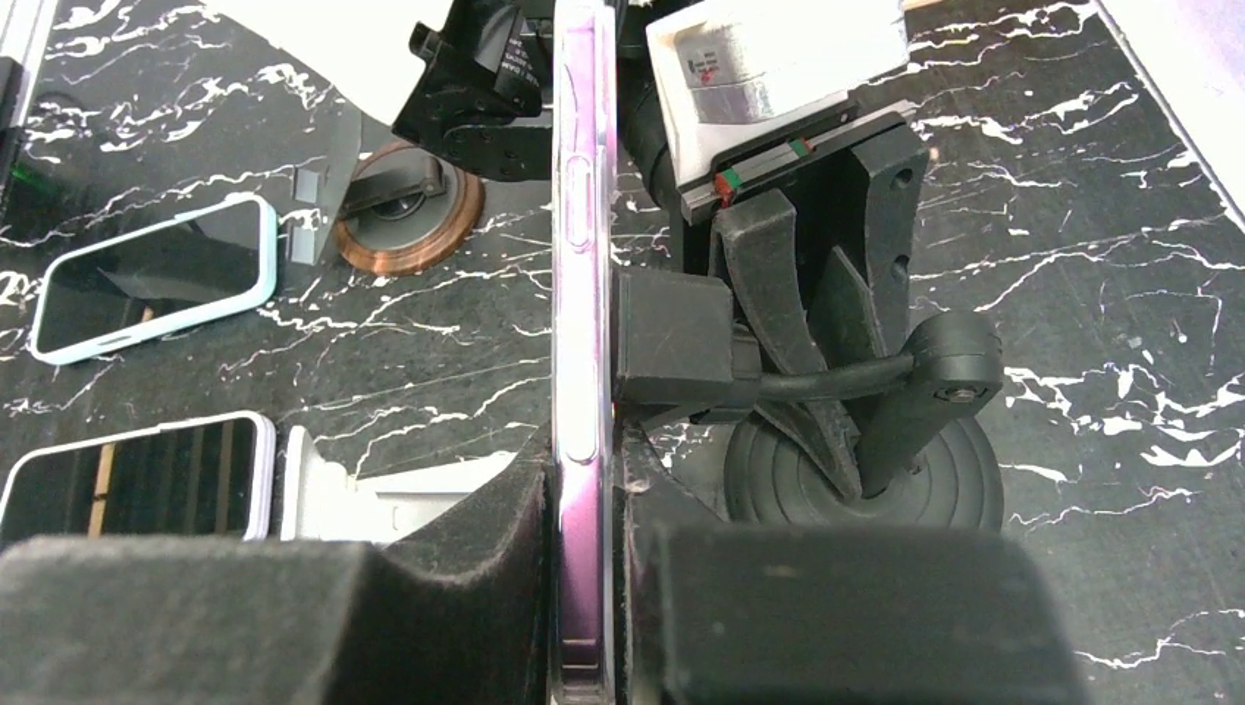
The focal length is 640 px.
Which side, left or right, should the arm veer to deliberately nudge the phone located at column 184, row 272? left
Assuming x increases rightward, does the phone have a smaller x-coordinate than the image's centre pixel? yes
